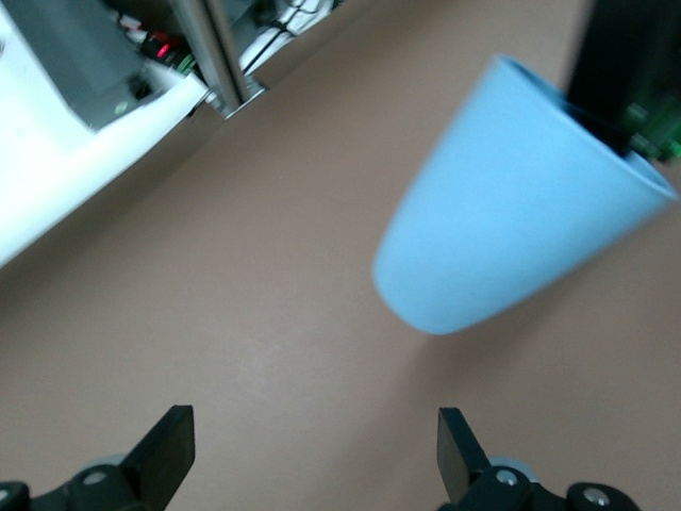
Of the cup at pixel (510,212) and the surface at (540,427), the one nearer the lens is the cup at pixel (510,212).
By my estimate, the surface at (220,327) is 51.1 cm from the camera.
The direct distance between the cup at pixel (510,212) and the surface at (540,427) works out to 36.7 cm.
The distance from the camera to the surface at (275,114) is 59.8 cm.
Straight-line distance, the surface at (611,95) to the surface at (6,385): 65.4 cm.
The straight-line distance between the surface at (275,114) and the surface at (528,419) is 52.3 cm.
The surface at (448,336) appears at a camera distance of 51.0 cm.
The estimated depth of the surface at (6,385) from the camera is 48.9 cm.
